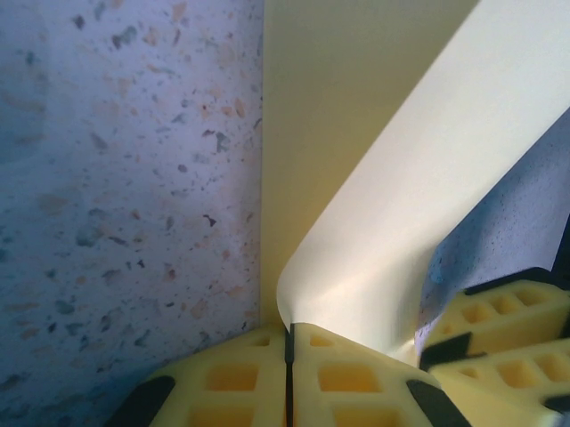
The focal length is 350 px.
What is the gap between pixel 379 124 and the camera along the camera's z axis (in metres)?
0.085

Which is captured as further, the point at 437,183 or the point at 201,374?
the point at 437,183

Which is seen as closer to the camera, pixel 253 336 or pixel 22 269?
pixel 22 269

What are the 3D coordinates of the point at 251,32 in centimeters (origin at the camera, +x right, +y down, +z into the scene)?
(-0.6, -3.3, 6.4)

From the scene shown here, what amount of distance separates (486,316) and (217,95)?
0.143 m

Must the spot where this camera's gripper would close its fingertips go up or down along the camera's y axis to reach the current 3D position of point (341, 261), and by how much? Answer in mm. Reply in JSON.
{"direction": "up", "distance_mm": 20}

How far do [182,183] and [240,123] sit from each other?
0.017 m

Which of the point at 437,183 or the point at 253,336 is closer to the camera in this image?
the point at 253,336

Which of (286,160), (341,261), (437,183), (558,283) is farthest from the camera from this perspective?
(558,283)

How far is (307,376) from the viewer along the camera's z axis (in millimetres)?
63

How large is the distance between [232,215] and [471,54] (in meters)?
0.080

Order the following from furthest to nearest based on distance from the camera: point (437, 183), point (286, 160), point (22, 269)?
point (437, 183)
point (286, 160)
point (22, 269)

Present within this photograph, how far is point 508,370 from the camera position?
122mm

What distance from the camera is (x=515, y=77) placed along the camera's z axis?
4.69 inches

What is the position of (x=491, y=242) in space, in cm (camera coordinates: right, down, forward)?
(13.6, 1.9, 22.7)

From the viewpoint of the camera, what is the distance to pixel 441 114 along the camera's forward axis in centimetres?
10.0

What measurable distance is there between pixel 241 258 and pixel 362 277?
0.050m

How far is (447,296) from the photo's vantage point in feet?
0.624

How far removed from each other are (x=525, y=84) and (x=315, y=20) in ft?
0.344

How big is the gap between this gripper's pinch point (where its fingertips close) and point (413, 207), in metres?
0.059

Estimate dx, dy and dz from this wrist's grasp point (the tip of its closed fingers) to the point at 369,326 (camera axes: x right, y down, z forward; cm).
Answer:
(3.0, 0.8, 3.6)

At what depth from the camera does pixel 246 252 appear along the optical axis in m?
0.077

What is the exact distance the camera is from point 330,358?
0.069 metres

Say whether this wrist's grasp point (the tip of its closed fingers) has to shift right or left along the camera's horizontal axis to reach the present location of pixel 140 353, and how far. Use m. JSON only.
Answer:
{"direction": "left", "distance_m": 0.029}

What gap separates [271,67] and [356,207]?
0.043m

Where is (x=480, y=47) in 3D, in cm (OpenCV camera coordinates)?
(5.5, -4.6, 9.6)

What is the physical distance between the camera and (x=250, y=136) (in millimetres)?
70
